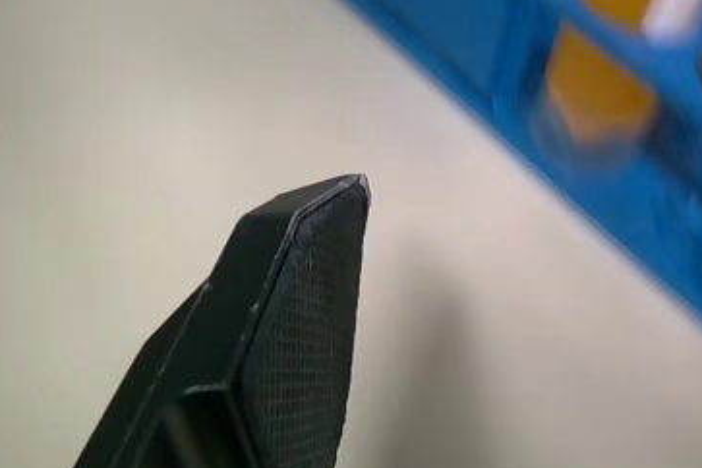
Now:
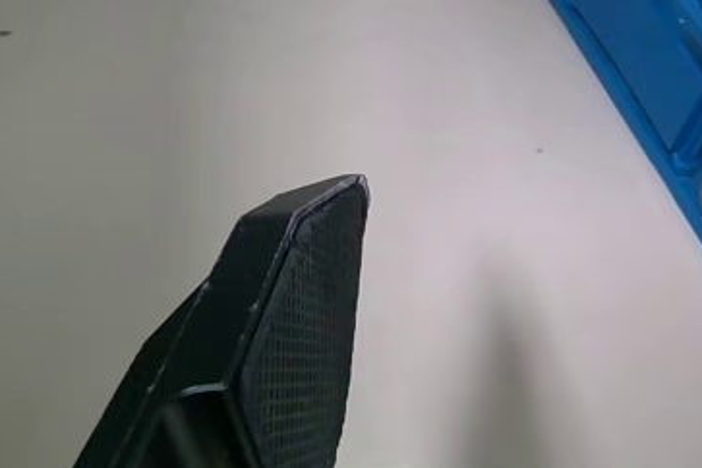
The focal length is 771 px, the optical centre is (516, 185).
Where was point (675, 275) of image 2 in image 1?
[528, 222]
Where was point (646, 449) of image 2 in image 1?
[551, 414]
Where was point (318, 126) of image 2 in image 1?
[60, 157]
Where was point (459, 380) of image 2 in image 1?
hidden
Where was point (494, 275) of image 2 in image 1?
hidden
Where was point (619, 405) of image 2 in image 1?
[508, 375]
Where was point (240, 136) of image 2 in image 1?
out of view
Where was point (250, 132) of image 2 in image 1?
out of view
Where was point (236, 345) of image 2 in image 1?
on the gripper
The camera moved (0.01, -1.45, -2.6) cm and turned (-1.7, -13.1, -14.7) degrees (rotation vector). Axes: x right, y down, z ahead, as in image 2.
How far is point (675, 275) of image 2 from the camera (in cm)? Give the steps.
Match in image 1: (528, 222)
Lens distortion: small
With the camera's turn undone = (528, 222) rotated by (1.7, 13.1, 14.7) degrees = (699, 225)
Parallax in y = 225 - 275 = -50 px
Pixels from centre = 225 - 185 = 40 px
Depth = (focal length * move down - pixels from centre * move ahead) / parallax = (771 * (-1.45) - 40 * (-2.6)) / (-50) = (-1117.95 - (-104)) / (-50) = -1013.95 / (-50) = 20.3 cm
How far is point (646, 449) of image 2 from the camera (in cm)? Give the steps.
Match in image 1: (551, 414)
Lens distortion: small
With the camera's turn undone = (551, 414) rotated by (1.7, 13.1, 14.7) degrees = (671, 420)
Parallax in y = 420 - 449 = -29 px
Pixels from centre = 420 - 185 = 235 px
Depth = (focal length * move down - pixels from centre * move ahead) / parallax = (771 * (-1.45) - 235 * (-2.6)) / (-29) = (-1117.95 - (-611)) / (-29) = -506.95 / (-29) = 17.5 cm
